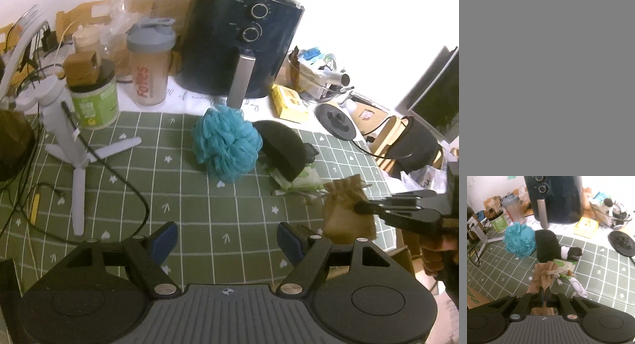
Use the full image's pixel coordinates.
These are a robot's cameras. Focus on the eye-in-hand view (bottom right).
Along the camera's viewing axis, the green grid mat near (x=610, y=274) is 10.6 in out.
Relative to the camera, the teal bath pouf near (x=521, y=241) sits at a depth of 12.0 in.
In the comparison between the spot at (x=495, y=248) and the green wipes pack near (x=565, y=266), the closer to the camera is the green wipes pack near (x=565, y=266).
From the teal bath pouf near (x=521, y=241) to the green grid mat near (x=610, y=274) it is 12.2 in.
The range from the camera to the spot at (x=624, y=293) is 8.7 in.
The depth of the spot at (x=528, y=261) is 13.6 in.
